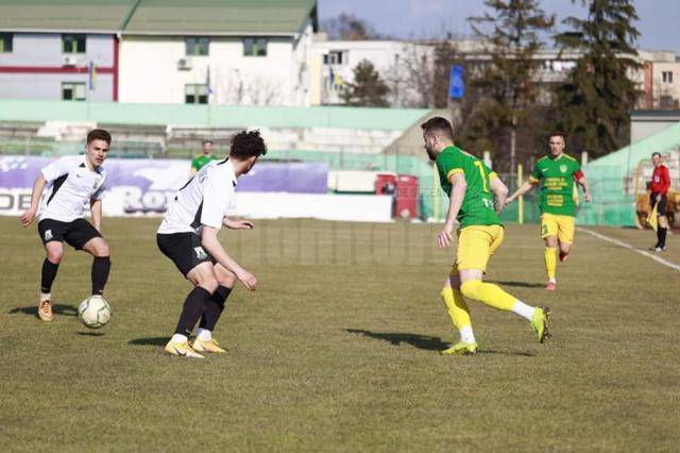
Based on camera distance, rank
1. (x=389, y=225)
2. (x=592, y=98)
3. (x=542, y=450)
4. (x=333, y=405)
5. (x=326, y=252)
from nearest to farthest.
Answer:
(x=542, y=450) → (x=333, y=405) → (x=326, y=252) → (x=389, y=225) → (x=592, y=98)

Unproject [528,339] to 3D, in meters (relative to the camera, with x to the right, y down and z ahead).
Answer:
(1.74, 1.05, 11.41)

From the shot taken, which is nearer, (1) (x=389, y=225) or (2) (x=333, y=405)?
(2) (x=333, y=405)

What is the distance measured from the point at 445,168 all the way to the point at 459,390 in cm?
234

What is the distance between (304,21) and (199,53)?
21.7 ft

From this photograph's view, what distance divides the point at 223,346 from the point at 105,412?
3336mm

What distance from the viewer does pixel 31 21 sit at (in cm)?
7325

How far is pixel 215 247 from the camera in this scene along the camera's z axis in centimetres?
918

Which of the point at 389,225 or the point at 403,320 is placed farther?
the point at 389,225

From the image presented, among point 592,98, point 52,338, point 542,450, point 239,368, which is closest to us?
point 542,450

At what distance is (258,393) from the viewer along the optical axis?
8.06m

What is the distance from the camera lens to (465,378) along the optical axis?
8.91 meters

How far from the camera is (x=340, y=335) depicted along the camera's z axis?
38.0 feet

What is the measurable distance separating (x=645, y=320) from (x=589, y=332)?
4.74 feet

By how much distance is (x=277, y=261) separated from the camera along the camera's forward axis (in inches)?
915

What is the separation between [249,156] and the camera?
929cm

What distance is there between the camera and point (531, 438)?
673 cm

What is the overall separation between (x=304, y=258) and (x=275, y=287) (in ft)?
20.5

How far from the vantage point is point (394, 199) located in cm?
4416

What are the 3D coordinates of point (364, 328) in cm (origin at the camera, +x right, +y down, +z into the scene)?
(25, 102, 1234)

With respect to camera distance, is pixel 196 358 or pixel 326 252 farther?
pixel 326 252

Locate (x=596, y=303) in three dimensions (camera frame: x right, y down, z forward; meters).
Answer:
(3.20, 0.96, 15.35)

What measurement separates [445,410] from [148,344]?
393 cm
